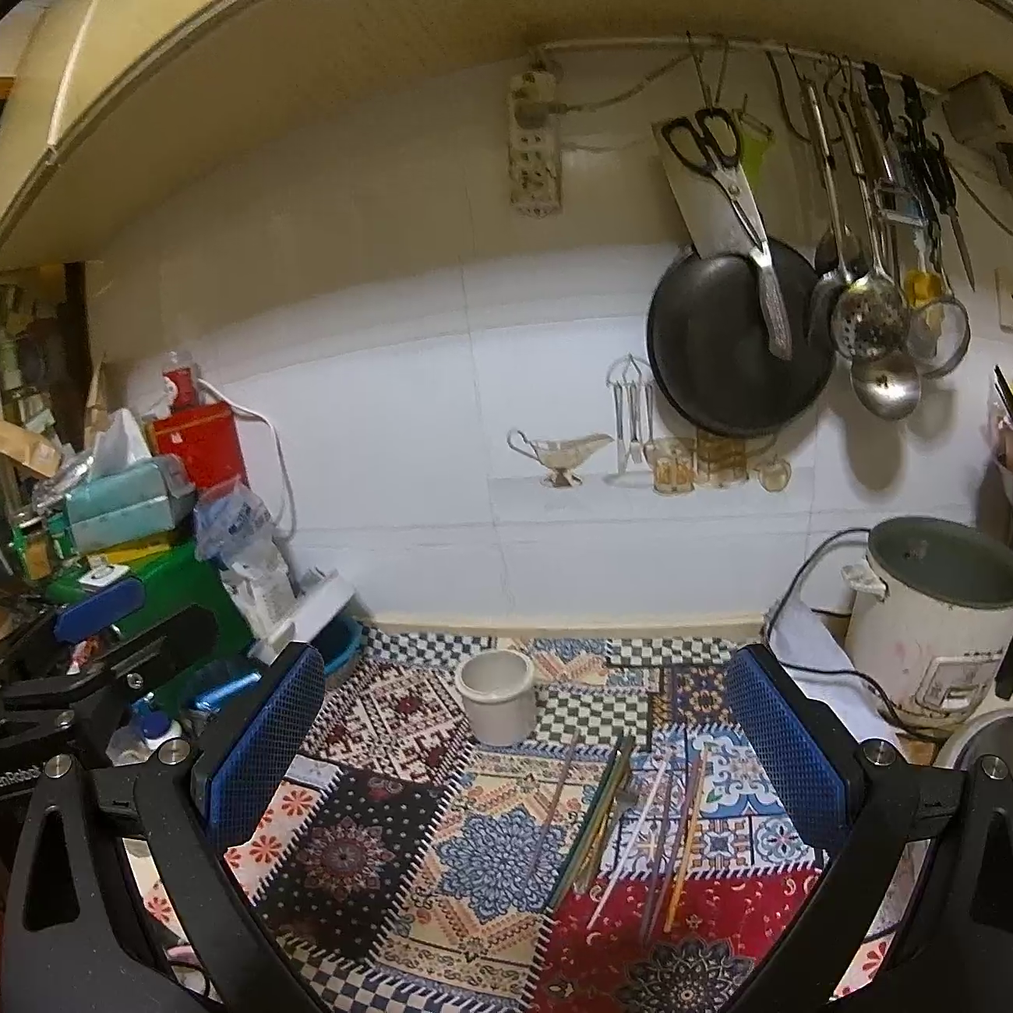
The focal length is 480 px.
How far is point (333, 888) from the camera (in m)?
0.33
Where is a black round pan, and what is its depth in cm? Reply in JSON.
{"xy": [711, 360], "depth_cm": 45.6}
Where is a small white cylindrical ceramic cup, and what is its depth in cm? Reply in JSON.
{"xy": [507, 676], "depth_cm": 54.9}
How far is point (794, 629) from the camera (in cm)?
52.9
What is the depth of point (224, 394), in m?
0.66
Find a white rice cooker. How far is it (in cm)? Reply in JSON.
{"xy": [915, 589], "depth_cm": 37.2}
